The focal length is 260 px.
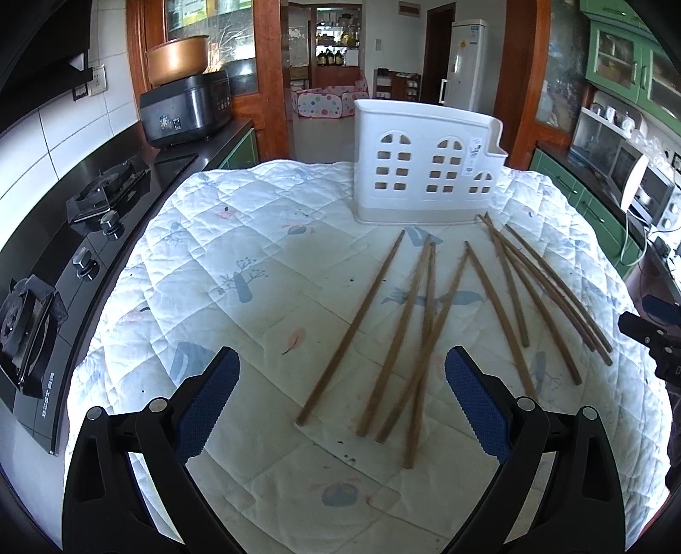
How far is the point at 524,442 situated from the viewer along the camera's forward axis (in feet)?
0.15

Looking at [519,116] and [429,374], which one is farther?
[519,116]

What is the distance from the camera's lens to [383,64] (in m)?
3.12

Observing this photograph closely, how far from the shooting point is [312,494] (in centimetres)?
13.0

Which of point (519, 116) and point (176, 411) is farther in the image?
point (519, 116)

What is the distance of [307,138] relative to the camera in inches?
108.27

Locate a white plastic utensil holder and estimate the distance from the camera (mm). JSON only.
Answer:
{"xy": [425, 166], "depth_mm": 265}

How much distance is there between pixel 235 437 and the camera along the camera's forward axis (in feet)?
0.51

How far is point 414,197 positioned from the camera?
0.970 feet

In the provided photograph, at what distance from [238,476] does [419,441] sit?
132 mm

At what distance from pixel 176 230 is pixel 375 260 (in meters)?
0.28

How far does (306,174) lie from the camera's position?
411 millimetres

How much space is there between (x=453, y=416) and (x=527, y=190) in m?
0.45

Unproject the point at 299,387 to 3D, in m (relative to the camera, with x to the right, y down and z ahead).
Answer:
(-0.033, 0.085, 0.186)

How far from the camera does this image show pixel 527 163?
103.6 cm

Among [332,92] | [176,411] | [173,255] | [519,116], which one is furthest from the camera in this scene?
[332,92]

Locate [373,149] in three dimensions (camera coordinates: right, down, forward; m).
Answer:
(0.031, -0.132, 0.252)

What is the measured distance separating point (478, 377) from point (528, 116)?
1.41m
